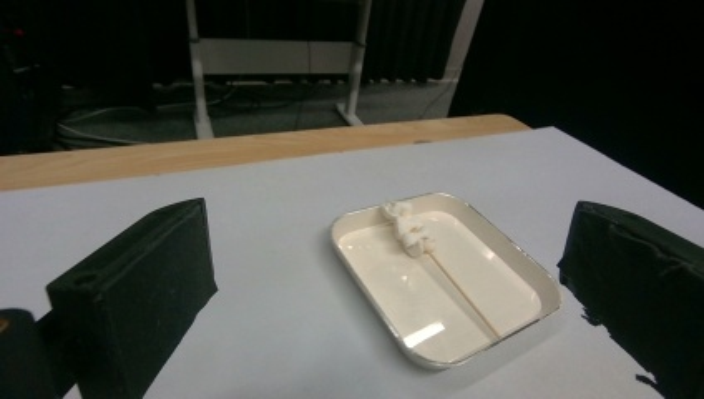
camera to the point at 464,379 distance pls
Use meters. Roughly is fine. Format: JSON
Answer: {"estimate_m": 0.23}
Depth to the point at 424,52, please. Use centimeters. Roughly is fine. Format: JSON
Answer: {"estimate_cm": 231}
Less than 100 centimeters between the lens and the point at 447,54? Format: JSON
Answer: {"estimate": false}
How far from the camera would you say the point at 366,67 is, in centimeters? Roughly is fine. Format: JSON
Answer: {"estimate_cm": 222}
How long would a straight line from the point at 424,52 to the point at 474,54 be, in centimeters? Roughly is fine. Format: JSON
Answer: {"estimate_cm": 110}
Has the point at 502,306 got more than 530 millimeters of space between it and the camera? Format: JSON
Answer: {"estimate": false}
